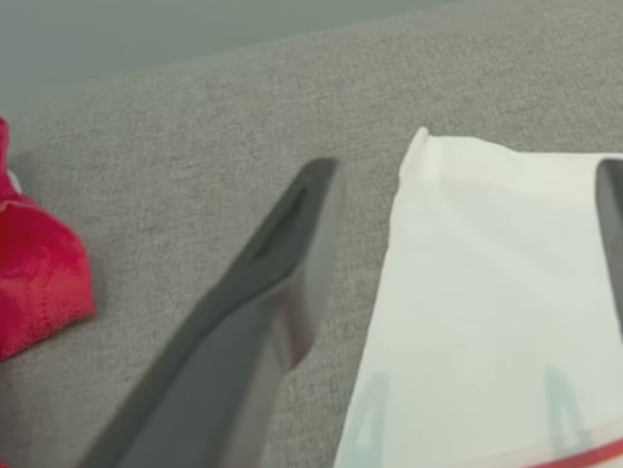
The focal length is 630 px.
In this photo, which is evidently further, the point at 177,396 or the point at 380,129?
the point at 380,129

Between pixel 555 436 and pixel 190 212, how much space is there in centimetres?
13.3

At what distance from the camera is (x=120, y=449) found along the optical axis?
2.78 inches

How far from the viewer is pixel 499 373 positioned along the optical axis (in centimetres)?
16.6

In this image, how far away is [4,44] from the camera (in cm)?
47.0

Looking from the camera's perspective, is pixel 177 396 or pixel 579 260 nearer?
pixel 177 396

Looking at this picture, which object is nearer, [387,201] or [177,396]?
[177,396]

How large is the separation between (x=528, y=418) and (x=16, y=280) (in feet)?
0.49

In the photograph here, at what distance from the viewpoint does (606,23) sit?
22.8 centimetres

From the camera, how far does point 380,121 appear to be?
22.6cm

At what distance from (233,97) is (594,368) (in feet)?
0.54

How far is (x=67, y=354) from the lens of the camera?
0.673 feet

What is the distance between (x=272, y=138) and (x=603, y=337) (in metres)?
0.13

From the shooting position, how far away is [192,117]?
24.8 centimetres

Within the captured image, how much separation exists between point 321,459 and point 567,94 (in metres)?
0.14

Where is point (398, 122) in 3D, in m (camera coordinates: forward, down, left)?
(0.223, -0.040, -0.031)

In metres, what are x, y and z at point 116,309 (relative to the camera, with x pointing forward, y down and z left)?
(0.209, 0.021, 0.057)

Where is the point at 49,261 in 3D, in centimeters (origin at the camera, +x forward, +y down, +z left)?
(20.5, 0.7, 7.5)

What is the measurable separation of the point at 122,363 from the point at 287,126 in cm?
9.3

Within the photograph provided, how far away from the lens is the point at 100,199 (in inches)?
9.23

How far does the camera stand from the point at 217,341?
0.08 metres
